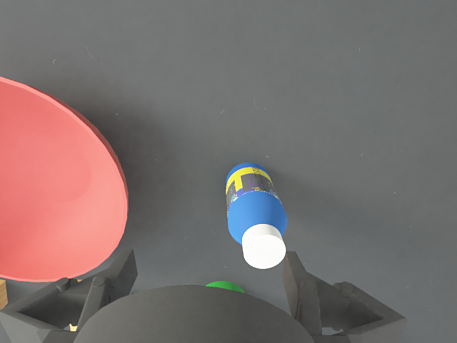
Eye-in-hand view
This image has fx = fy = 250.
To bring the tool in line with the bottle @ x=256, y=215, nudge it right.
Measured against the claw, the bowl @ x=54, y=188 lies left.
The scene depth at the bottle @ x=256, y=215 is 0.190 m.
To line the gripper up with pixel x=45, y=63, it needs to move 0.163 m left.
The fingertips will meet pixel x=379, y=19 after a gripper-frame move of 0.146 m right, 0.132 m up and 0.165 m forward.
